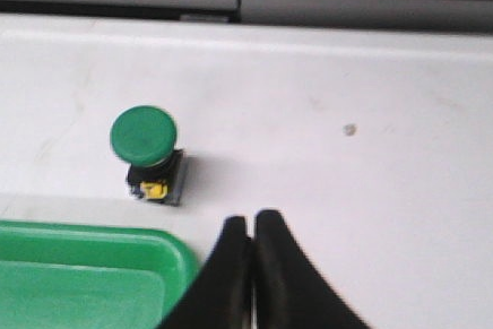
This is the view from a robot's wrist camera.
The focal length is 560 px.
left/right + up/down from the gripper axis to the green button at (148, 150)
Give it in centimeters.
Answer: left: 6, down: 6
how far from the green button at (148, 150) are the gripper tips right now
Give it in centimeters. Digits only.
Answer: 20
